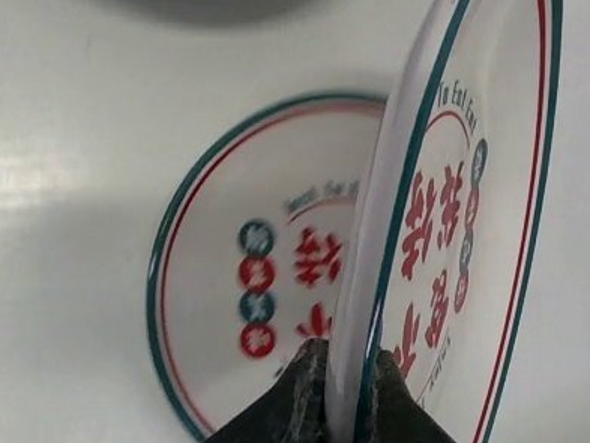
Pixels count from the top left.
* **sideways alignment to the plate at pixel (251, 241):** Left: 54 millimeters
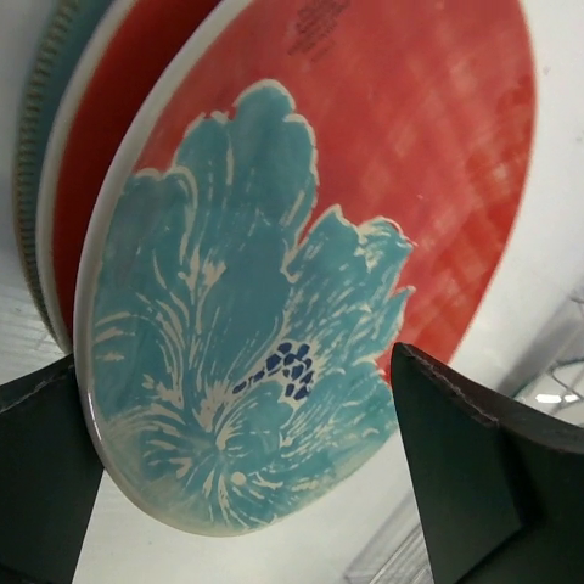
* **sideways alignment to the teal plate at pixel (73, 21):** Left: 48 millimeters
